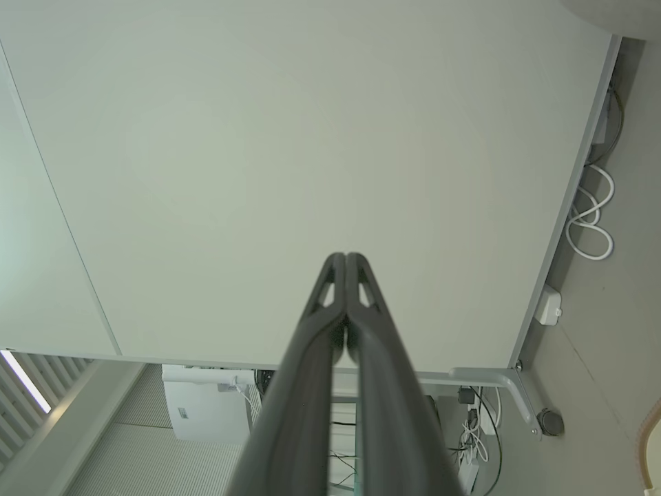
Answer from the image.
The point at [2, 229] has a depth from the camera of 0.839 metres.
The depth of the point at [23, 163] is 0.741 metres.
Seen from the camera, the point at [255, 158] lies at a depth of 0.702 metres.
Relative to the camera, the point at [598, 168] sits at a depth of 0.670 metres.
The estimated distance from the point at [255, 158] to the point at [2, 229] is 0.683 metres.
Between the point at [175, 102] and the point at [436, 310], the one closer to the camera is the point at [175, 102].
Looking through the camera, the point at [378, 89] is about 0.617 metres away.
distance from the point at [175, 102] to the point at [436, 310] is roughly 0.754 metres
